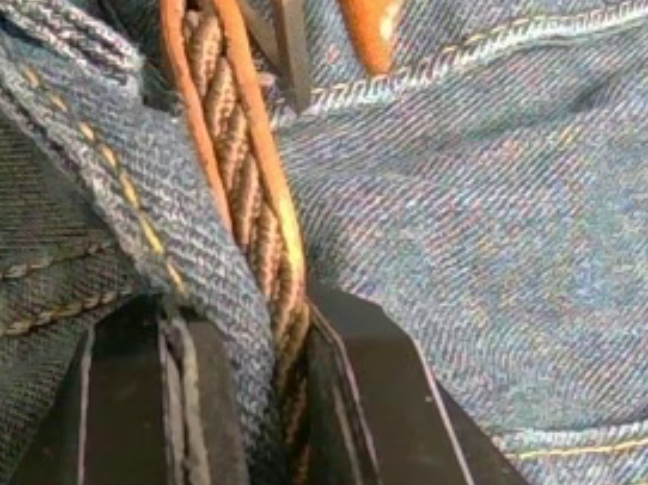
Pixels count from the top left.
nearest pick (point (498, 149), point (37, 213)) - Point (37, 213).
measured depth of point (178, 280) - 81 mm.
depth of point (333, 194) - 128 mm.
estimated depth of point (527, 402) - 127 mm.
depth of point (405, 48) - 141 mm.
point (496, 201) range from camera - 138 mm.
